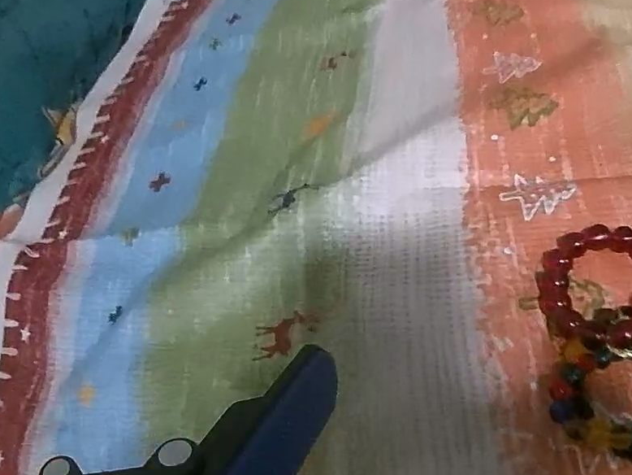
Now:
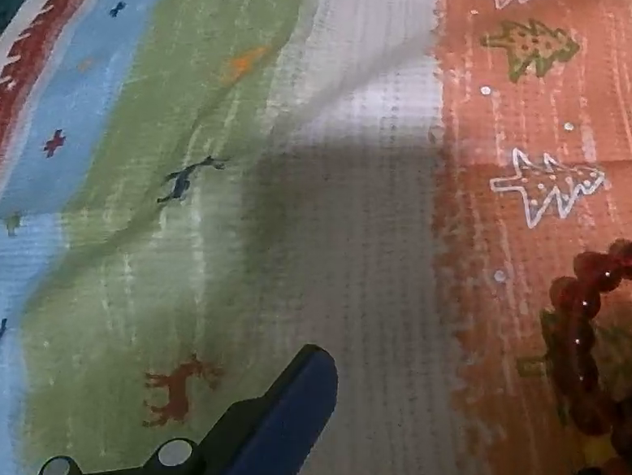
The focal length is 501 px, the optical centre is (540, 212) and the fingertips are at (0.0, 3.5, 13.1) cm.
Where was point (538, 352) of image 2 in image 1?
[533, 295]
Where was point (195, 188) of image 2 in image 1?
[299, 202]
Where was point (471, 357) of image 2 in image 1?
[490, 299]
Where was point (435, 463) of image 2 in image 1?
[465, 363]
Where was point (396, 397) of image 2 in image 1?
[439, 324]
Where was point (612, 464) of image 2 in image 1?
[583, 358]
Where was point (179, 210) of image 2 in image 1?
[288, 216]
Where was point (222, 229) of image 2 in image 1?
[318, 229]
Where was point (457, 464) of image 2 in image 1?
[480, 364]
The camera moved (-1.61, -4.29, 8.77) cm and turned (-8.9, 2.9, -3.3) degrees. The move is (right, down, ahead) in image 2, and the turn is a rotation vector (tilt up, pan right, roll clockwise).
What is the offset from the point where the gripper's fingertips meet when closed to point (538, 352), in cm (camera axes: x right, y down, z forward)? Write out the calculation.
In image 1: (533, 295)
Lens distortion: small
Corrected for the turn = (533, 295) rotated by (8.9, -2.9, 3.3) degrees = (505, 215)
Disparity in y = 215 - 352 = -137 px
Pixels from centre = 215 - 212 = 3 px
Depth = (focal length · move down - pixels from centre · move ahead) / disparity = (501 · (-4.29) - 3 · 8.77) / (-137) = (-2149.29 - 26.31) / (-137) = -2175.6 / (-137) = 15.9 cm
Right of the camera ≈ -0.1 cm
Down from the camera ≈ 4.6 cm
Offset = (right, down, depth) - fingertips = (-0.1, 4.6, 15.9) - (0.0, 3.5, 13.1) = (-0.1, 1.1, 2.8) cm
Would the fingertips close on that exact spot? no
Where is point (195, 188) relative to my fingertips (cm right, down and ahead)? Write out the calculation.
In image 1: (299, 202)
Lens distortion: significant, but it mostly cancels in the depth
Corrected for the turn = (299, 202) rotated by (8.9, -2.9, 3.3) degrees = (266, 107)
Disparity in y = 107 - 188 = -81 px
Pixels from centre = 107 - 212 = -105 px
Depth = (focal length · move down - pixels from centre · move ahead) / disparity = (501 · (-4.29) - (-105) · 8.77) / (-81) = (-2149.29 - (-920.85)) / (-81) = -1228.44 / (-81) = 15.2 cm
Right of the camera ≈ -12.7 cm
Down from the camera ≈ -0.9 cm
Offset = (right, down, depth) - fingertips = (-12.7, -0.9, 15.2) - (0.0, 3.5, 13.1) = (-12.7, -4.4, 2.1) cm
Would the fingertips close on that exact spot? no
